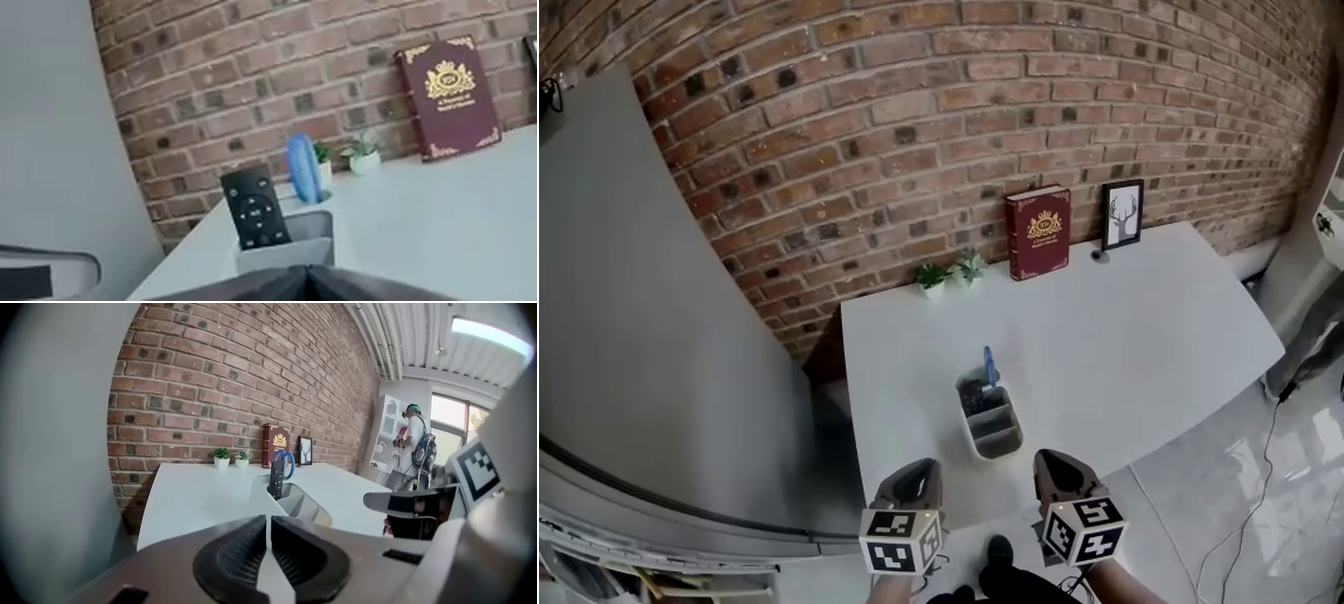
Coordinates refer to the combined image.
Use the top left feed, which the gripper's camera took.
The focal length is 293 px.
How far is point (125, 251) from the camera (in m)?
0.54
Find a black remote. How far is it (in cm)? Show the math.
Location: (251, 204)
Endpoints: (232, 216), (276, 201)
Span in the image = sqrt((276 - 232)^2 + (216 - 201)^2) = 46 px
True span: about 4.1 cm
Distance from the camera = focal length * true span / span in the image = 293 * 4.1 / 46 = 26.1 cm
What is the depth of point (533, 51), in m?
0.55
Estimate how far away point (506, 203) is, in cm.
34.1
